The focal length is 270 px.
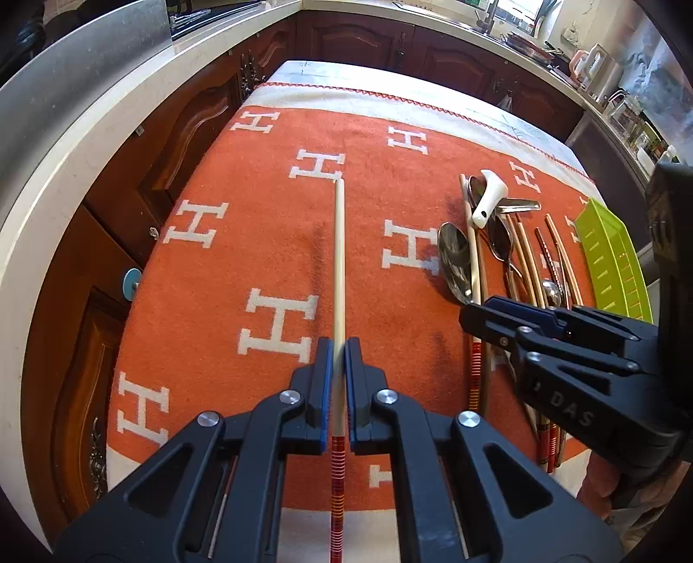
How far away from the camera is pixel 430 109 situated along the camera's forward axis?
1.047ft

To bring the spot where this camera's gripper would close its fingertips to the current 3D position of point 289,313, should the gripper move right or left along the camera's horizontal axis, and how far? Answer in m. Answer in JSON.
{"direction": "left", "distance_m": 0.032}

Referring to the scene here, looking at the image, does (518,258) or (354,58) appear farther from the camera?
(354,58)

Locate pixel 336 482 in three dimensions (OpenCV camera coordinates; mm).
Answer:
(-1, 92, 90)

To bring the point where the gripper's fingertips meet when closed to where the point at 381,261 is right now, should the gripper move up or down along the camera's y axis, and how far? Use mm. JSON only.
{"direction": "up", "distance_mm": 43}

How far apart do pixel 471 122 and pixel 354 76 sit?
7.92 inches

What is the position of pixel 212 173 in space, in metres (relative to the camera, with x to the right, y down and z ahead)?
(-0.118, -0.092, 0.217)

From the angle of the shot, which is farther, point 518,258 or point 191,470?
point 518,258

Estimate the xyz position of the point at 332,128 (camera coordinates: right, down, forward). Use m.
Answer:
(-0.007, -0.157, 0.263)

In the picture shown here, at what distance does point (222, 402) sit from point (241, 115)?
29.9 cm

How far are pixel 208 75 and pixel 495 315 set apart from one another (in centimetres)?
42.7

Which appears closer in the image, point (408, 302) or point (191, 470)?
point (191, 470)

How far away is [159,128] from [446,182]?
0.319m

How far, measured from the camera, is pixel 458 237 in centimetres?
18.7

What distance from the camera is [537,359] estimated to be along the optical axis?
74 millimetres

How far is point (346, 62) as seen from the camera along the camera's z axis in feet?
2.188

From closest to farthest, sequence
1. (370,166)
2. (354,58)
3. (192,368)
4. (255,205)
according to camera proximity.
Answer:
(192,368) < (255,205) < (370,166) < (354,58)

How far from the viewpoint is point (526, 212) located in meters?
0.246

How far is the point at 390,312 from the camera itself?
6.98 inches

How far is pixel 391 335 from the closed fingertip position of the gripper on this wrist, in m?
0.053

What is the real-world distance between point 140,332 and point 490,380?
254 mm

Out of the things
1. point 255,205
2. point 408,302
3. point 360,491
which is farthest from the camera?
point 255,205

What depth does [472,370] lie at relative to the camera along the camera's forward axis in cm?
15.5

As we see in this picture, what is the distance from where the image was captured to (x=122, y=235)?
20.5 cm

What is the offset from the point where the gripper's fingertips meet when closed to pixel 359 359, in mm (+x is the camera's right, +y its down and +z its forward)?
(8, 0, -28)

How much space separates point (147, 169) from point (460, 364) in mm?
348

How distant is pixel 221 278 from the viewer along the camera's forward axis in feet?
0.572
